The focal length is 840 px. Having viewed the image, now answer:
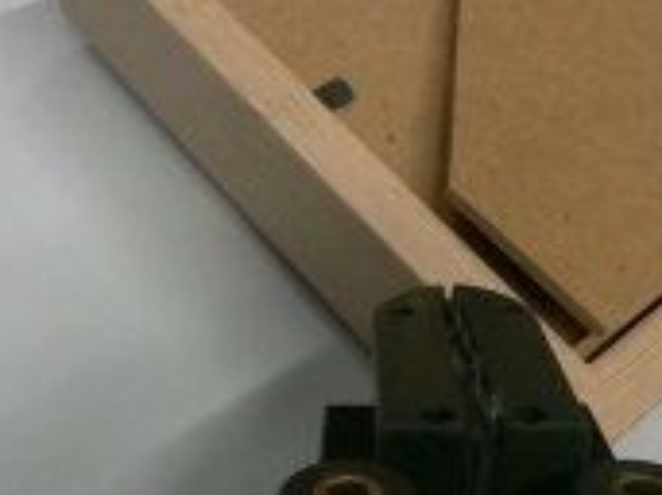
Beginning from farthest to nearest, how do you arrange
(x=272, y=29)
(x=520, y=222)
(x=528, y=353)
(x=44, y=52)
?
(x=44, y=52), (x=272, y=29), (x=520, y=222), (x=528, y=353)

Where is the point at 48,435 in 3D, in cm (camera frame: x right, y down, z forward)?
(-4.1, 2.8, 12.2)

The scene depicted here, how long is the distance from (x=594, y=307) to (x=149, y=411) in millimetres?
67

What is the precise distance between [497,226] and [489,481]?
54mm

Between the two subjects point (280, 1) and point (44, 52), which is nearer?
point (280, 1)

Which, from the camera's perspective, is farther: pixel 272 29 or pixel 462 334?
pixel 272 29

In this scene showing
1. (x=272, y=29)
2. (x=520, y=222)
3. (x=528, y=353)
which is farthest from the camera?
(x=272, y=29)

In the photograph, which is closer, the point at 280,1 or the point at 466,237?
the point at 466,237

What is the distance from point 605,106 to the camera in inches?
5.38

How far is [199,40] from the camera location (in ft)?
0.438

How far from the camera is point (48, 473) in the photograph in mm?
119

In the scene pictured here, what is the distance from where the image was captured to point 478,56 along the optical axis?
13.9 cm

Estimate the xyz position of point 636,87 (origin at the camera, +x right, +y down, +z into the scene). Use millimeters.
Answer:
(51, -27, 141)

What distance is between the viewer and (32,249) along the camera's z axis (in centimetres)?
14.1

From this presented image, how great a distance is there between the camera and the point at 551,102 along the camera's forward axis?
135 mm

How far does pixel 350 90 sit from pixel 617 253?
49 mm

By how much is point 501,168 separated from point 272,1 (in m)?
0.050

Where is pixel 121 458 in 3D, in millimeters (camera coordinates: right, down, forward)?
(-30, 31, 122)

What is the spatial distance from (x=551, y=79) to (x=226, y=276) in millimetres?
62

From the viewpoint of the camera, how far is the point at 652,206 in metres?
0.126

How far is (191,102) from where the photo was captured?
142 millimetres

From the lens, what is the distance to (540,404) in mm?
73
